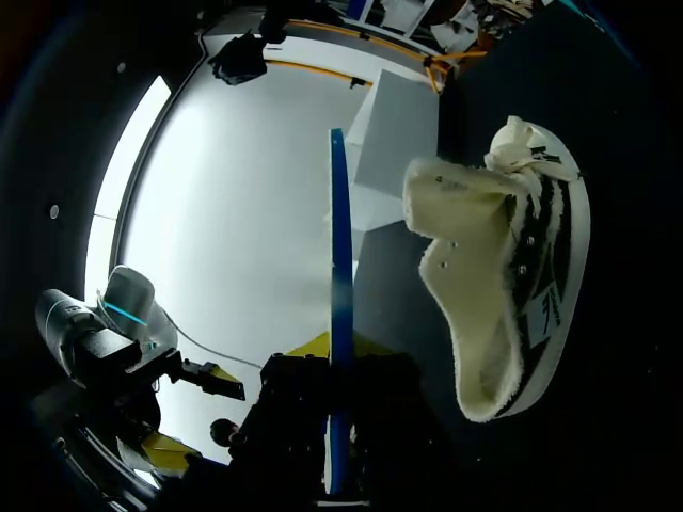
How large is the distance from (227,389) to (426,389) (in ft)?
0.781

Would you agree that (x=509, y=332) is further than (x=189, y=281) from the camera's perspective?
No

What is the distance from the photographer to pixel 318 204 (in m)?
1.563

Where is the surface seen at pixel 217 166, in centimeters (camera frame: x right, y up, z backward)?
(-93.7, 64.8, -140.5)

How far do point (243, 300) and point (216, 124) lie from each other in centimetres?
141.3

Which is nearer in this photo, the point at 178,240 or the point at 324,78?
the point at 178,240

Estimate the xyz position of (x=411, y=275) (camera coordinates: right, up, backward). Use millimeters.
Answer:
(118, -38, -377)

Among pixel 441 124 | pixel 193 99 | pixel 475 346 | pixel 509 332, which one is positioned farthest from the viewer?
pixel 193 99

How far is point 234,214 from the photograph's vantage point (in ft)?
4.720

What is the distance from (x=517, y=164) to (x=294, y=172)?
62.47 inches

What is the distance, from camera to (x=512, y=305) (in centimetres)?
8.8

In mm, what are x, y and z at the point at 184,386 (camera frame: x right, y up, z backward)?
(-1294, -1083, -1255)

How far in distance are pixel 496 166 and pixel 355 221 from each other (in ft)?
1.604

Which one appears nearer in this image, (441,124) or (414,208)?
(414,208)

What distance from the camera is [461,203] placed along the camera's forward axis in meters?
0.146

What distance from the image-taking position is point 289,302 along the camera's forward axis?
1516 mm

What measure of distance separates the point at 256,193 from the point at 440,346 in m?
1.522

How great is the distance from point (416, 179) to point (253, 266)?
1486 mm

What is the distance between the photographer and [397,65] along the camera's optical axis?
1465 mm

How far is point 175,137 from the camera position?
4.283 ft

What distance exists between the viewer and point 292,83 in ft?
4.969

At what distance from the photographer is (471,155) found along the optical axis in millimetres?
268

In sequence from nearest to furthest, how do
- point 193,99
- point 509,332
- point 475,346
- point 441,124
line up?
point 509,332
point 475,346
point 441,124
point 193,99
